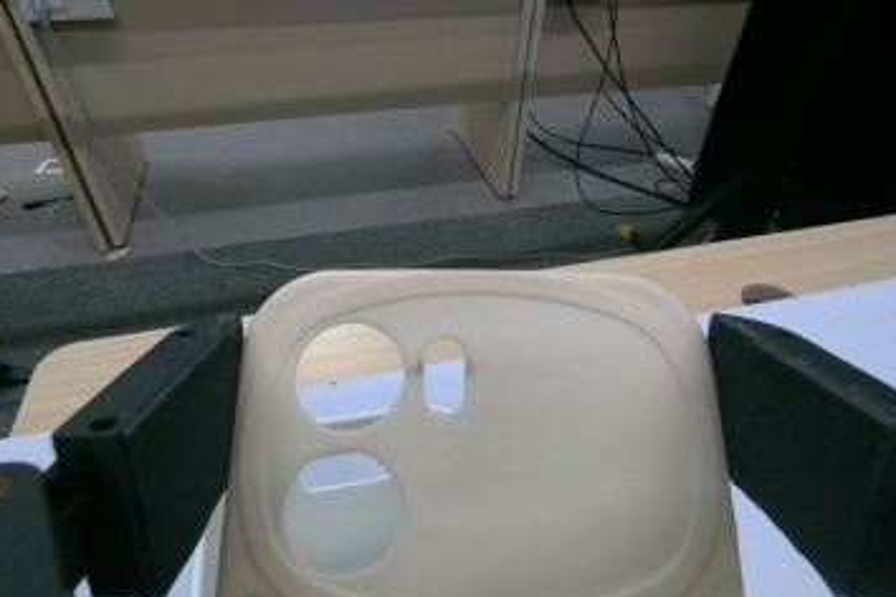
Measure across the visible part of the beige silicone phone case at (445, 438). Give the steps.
Real size ≈ 7.8 cm
Edge pixels: (236, 438), (720, 438)
Apparent size = 720 − 236 = 484 px
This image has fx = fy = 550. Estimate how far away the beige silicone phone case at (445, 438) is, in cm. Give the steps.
Distance = focal length × real size ÷ apparent size = 550 × 7.8 ÷ 484 = 8.9 cm
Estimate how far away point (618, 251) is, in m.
1.585
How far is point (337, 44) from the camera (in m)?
1.431
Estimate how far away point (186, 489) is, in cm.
7.4
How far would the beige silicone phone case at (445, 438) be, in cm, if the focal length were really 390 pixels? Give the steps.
Distance = focal length × real size ÷ apparent size = 390 × 7.8 ÷ 484 = 6.3 cm
